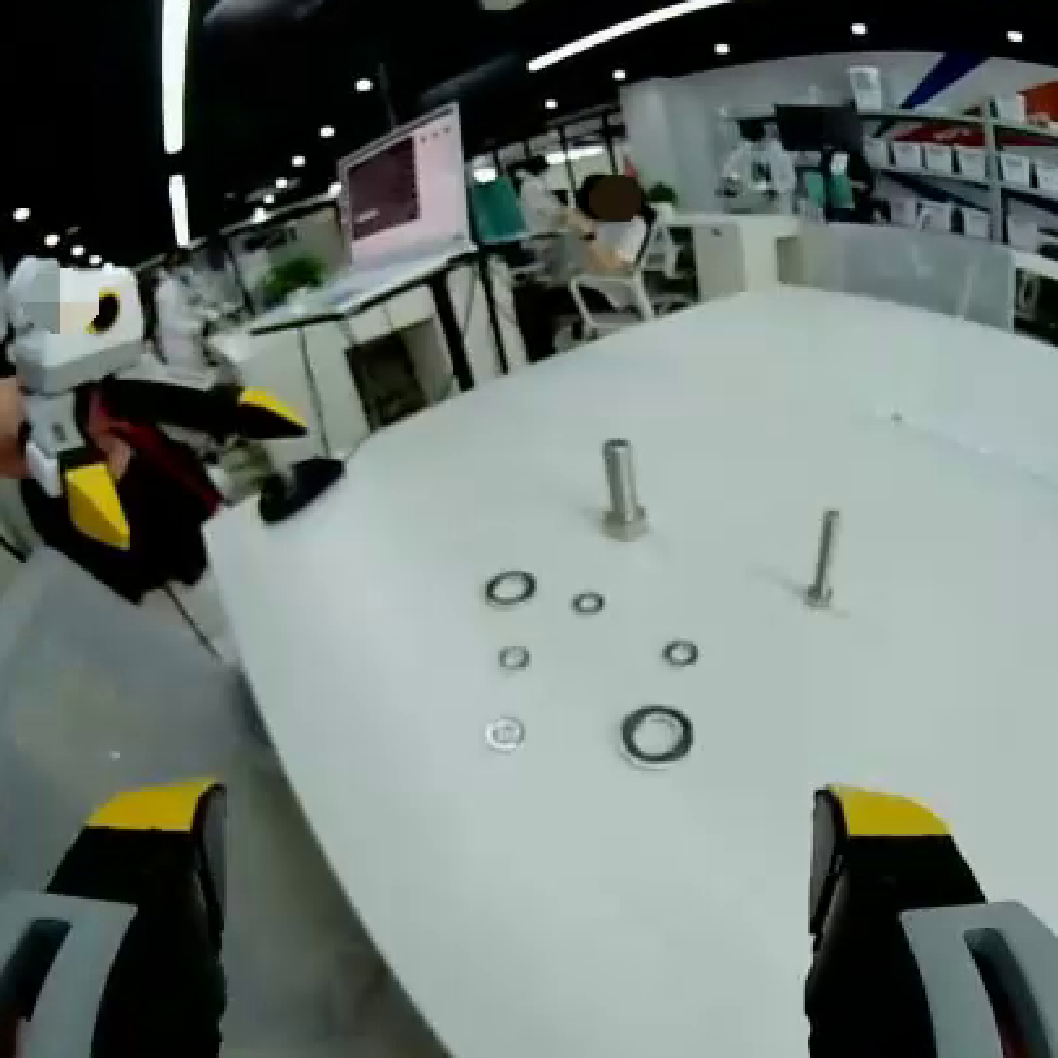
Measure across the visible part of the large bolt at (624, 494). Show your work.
Real size ≈ 6.6 cm
Endpoints: (624, 441), (624, 538)
Apparent size = 538 - 441 = 97 px
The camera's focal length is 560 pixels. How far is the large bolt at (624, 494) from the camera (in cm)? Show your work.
Depth = focal length · real size / apparent size = 560 · 6.6 / 97 = 38.1 cm
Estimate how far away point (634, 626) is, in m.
0.305
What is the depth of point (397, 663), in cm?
32.4
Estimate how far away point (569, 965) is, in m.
0.165
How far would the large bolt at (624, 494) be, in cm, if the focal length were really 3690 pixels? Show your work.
Depth = focal length · real size / apparent size = 3690 · 6.6 / 97 = 251.1 cm
